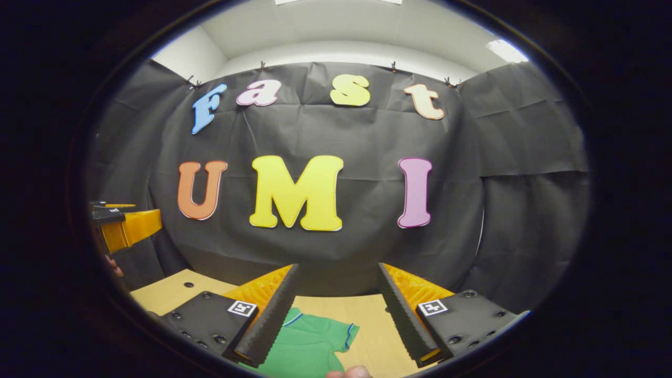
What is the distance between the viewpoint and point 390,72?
2.400 ft

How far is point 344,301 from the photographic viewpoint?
0.56 m

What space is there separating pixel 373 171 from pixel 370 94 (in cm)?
49.2

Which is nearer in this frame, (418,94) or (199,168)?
(199,168)

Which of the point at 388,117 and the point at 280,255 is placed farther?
the point at 388,117

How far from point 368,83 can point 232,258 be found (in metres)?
1.17

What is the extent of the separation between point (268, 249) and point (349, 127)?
0.66 metres

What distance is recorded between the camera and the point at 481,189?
0.62 m

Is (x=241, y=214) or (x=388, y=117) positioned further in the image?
(x=388, y=117)

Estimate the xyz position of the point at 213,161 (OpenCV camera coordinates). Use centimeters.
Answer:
(-54.3, -15.8, 58.2)

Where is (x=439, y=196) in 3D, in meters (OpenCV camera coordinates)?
(0.439, 0.015, 0.629)

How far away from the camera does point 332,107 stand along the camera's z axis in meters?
0.71

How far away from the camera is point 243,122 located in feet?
2.08

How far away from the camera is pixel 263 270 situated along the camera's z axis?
0.56 metres

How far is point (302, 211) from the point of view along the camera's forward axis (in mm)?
606

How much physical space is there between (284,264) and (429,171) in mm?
726

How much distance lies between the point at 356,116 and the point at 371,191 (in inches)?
15.79

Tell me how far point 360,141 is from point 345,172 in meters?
0.17

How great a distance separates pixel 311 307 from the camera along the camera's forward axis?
19.63 inches

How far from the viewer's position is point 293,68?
0.69 meters

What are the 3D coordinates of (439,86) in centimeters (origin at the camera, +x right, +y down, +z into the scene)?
(63.0, -74.7, 68.1)
